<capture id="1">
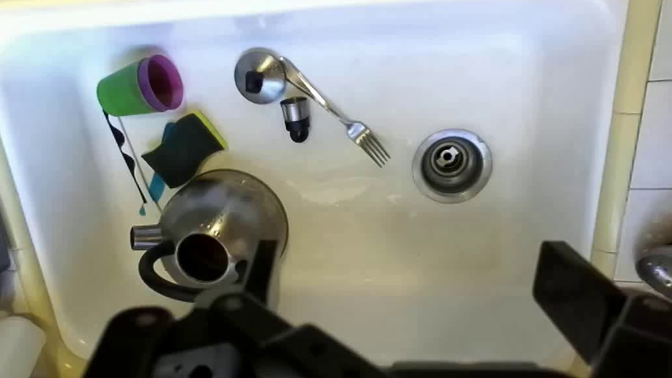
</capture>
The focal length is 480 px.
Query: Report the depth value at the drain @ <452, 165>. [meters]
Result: 0.705 meters
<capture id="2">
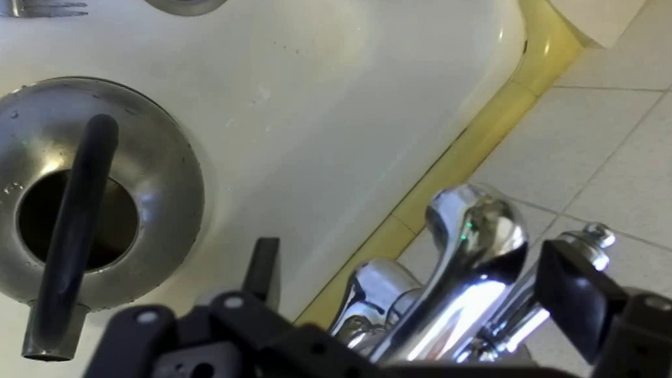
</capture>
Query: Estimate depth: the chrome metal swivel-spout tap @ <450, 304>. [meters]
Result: 0.150 meters
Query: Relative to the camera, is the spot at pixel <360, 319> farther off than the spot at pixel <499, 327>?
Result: Yep
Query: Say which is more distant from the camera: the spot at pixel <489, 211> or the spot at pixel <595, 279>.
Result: The spot at pixel <489, 211>
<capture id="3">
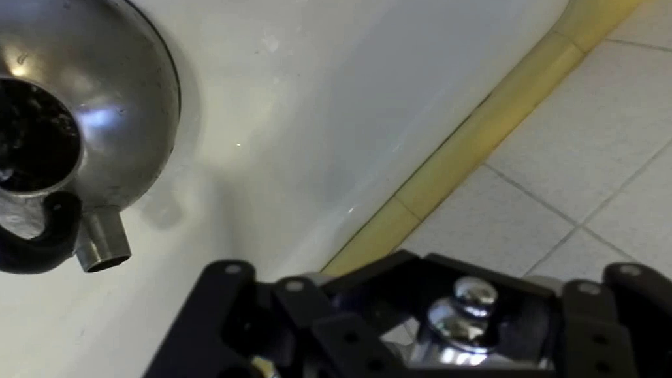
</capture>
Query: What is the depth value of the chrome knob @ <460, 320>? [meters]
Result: 0.116 meters
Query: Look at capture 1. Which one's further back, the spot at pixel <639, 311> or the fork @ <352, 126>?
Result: The fork @ <352, 126>
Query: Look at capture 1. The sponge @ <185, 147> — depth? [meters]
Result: 0.717 meters
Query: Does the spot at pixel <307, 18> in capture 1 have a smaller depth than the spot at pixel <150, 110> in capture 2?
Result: Nope
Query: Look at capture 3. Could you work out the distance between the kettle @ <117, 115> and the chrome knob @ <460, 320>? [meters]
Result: 0.276 meters
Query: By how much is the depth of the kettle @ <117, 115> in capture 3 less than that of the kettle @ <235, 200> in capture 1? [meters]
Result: 0.370 meters
